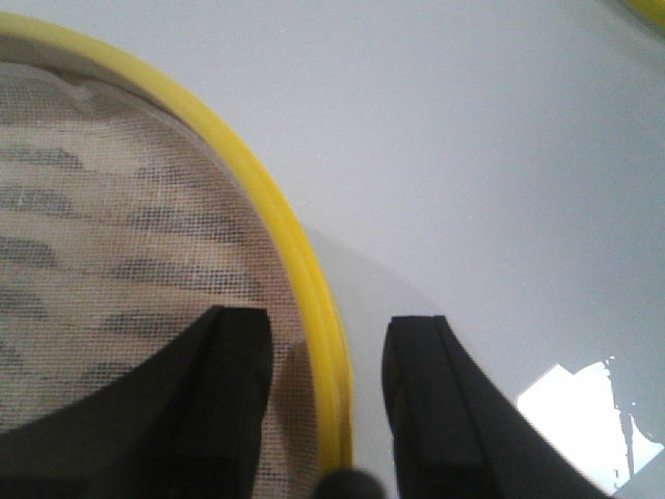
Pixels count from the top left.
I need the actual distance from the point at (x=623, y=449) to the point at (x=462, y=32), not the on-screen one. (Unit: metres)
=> About 0.208 m apart.
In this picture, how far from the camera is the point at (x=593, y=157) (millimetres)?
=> 246 mm from the camera.
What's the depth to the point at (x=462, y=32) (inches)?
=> About 10.4 in.
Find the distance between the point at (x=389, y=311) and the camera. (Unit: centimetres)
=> About 23.4 cm from the camera.
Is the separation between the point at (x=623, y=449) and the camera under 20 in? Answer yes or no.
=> yes
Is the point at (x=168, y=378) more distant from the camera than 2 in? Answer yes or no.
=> yes
